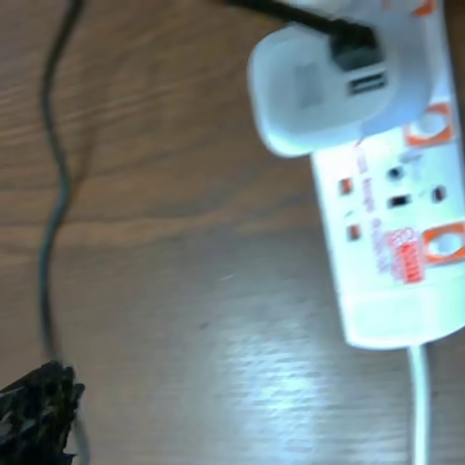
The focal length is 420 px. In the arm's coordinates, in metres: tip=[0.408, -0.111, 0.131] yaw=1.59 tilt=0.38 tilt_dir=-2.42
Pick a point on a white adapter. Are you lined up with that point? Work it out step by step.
White adapter: at (327, 84)
Spot straight below the gripper: (330, 258)
Error right in the picture ≈ 0.004 m
Error up in the picture ≈ 0.080 m
Picture right, in the arm's axes = (cos(yaw), sin(yaw)) = (cos(1.59), sin(1.59)) = (-0.019, 1.000)
Picture up, in the arm's axes = (-sin(yaw), cos(yaw)) = (-1.000, -0.019)
Move = error right · picture right + error up · picture up = 0.004 · (-0.019, 1.000) + 0.080 · (-1.000, -0.019) = (-0.080, 0.002) m
Goal = tip + move = (0.408, -0.111) + (-0.080, 0.002) = (0.328, -0.109) m
Distance to move = √((-0.080)² + 0.002²) = 0.080 m
Lined up (within 0.02 m)? 0.080 ≥ 0.02, so no
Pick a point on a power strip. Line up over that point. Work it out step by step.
Power strip: at (404, 226)
Spot straight below the gripper: (330, 258)
Error right in the picture ≈ 0.036 m
Error up in the picture ≈ 0.022 m
Picture right, in the arm's axes = (cos(yaw), sin(yaw)) = (cos(1.59), sin(1.59)) = (-0.019, 1.000)
Picture up, in the arm's axes = (-sin(yaw), cos(yaw)) = (-1.000, -0.019)
Move = error right · picture right + error up · picture up = 0.036 · (-0.019, 1.000) + 0.022 · (-1.000, -0.019) = (-0.023, 0.036) m
Goal = tip + move = (0.408, -0.111) + (-0.023, 0.036) = (0.385, -0.075) m
Distance to move = √((-0.023)² + 0.036²) = 0.043 m
Already lined up (within 0.02 m)? 0.043 ≥ 0.02, so no
